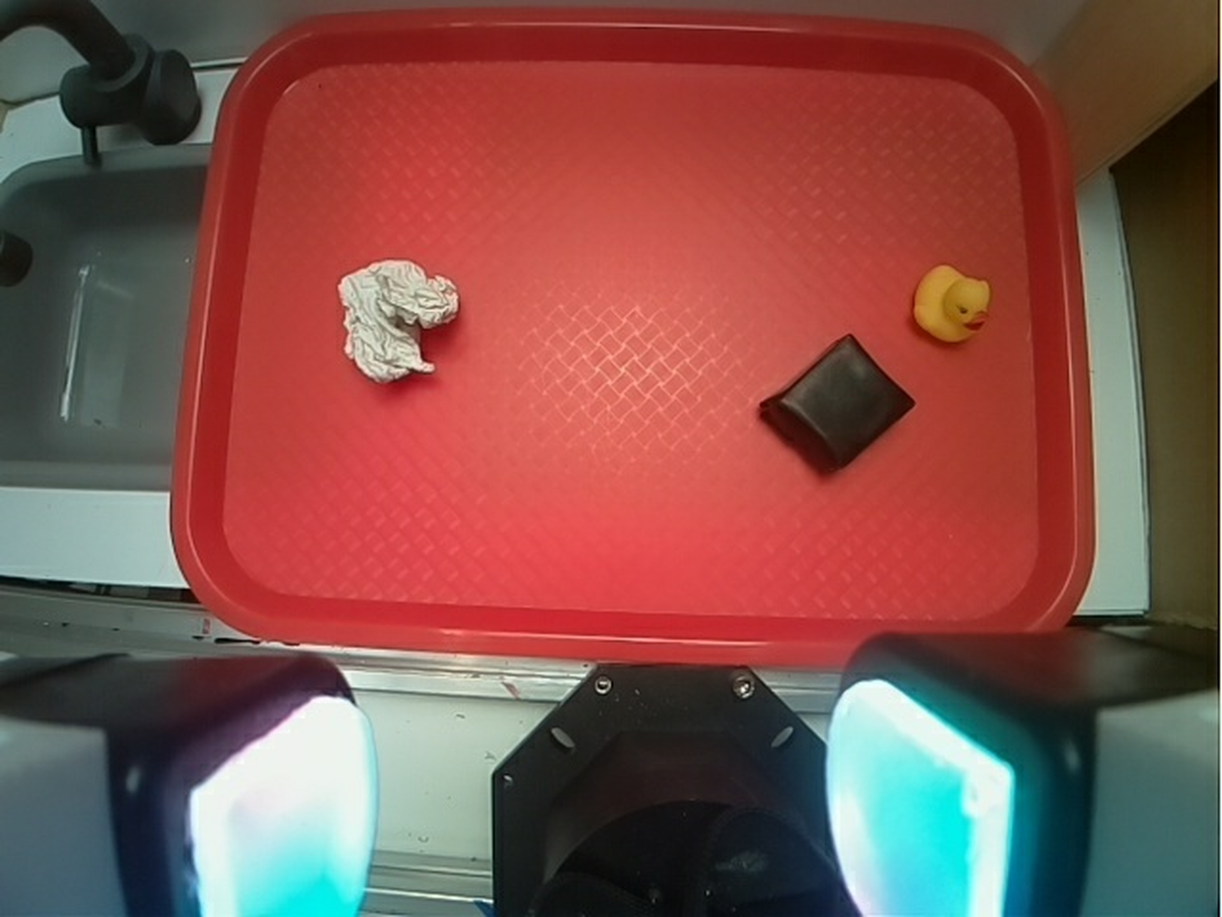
> How far into the scene is the white paper, counting from the camera, in m? Digits only.
0.277
> Width across the black block, please. Report lengths in m. Digits only.
0.051
> Could you work out the distance between the black block located at x=835, y=402 and the white paper located at x=398, y=319, in m? Digits only.
0.196
> How far back from the lens is the yellow rubber duck, in m? Digits only.
0.276
